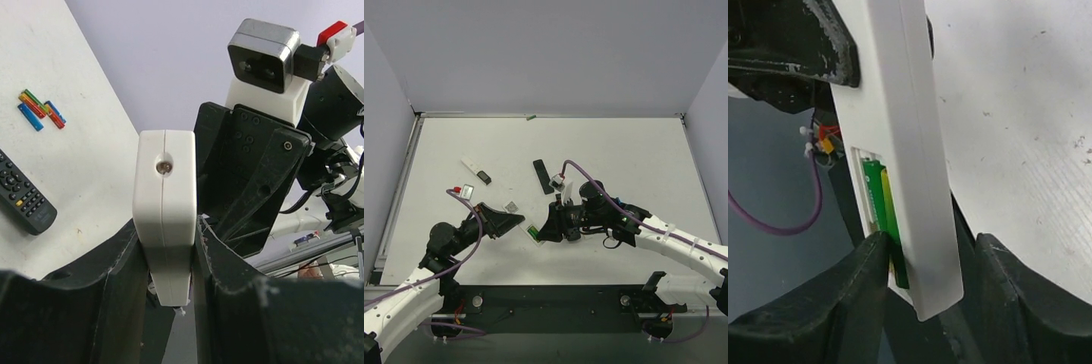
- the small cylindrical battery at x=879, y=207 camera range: 5.7 in
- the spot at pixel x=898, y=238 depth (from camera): 5.5 in
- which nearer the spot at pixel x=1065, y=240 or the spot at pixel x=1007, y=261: the spot at pixel x=1007, y=261
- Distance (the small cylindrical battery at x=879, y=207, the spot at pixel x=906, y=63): 2.0 in
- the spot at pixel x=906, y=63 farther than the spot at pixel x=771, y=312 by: 1.6 in
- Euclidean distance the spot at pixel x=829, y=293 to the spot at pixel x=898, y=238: 2.1 in
